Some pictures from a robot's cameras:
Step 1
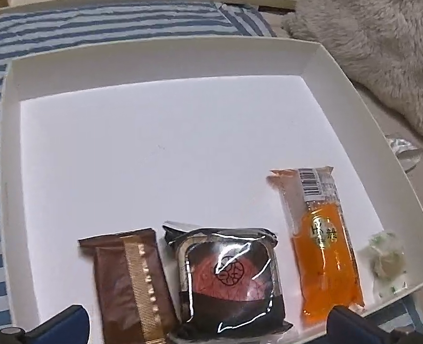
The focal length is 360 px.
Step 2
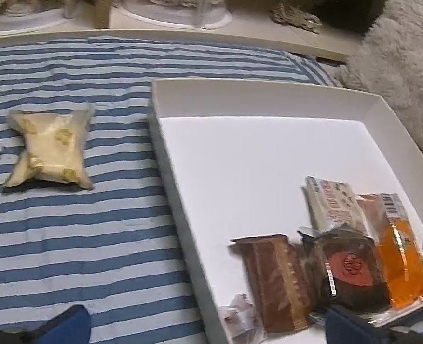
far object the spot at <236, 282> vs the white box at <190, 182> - the white box at <190, 182>
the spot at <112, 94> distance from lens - 38.8 cm
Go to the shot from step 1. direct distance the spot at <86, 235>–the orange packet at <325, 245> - 18.0 cm
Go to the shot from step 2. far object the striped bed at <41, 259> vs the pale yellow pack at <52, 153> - the pale yellow pack
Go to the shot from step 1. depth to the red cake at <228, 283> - 22.5 cm
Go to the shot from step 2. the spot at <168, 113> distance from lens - 38.2 cm
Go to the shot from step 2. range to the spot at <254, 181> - 36.2 cm
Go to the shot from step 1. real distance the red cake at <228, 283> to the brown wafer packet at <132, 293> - 6.5 cm
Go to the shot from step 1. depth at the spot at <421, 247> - 27.8 cm
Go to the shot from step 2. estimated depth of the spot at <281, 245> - 30.5 cm
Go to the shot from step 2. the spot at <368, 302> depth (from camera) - 27.2 cm
